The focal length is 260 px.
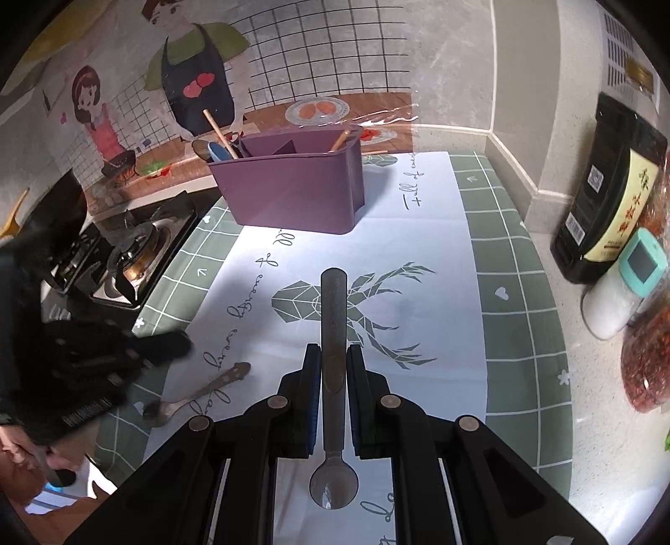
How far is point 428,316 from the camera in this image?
221mm

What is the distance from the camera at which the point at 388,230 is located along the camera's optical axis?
295 mm

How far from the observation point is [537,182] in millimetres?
223

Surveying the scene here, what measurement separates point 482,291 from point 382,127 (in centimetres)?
32.6

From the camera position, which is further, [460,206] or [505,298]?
[460,206]

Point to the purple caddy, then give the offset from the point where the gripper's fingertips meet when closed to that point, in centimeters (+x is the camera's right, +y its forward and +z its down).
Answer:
(293, 189), offset (-4.6, 14.0, -14.2)

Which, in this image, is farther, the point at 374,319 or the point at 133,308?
the point at 133,308

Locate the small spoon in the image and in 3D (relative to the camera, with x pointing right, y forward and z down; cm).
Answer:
(197, 396), at (-13.0, 20.4, 10.6)

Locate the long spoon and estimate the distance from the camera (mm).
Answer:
[334, 336], 123 mm

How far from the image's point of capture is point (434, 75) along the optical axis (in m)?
0.288

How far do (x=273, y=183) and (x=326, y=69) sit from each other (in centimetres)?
24.9

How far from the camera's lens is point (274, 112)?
1.285ft

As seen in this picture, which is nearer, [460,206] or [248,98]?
[460,206]

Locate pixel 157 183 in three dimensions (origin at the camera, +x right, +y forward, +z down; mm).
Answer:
(-477, 535, -273)

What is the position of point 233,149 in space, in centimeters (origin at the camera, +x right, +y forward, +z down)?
(-13.5, 29.2, -18.1)

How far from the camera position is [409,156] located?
0.392m

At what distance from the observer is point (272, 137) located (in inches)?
11.76

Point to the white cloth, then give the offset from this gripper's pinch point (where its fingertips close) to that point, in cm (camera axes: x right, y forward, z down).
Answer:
(419, 260), offset (8.8, 13.1, -6.2)

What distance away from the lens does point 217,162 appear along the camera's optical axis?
0.873ft

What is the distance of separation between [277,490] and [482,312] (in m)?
0.232

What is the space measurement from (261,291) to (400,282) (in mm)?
146
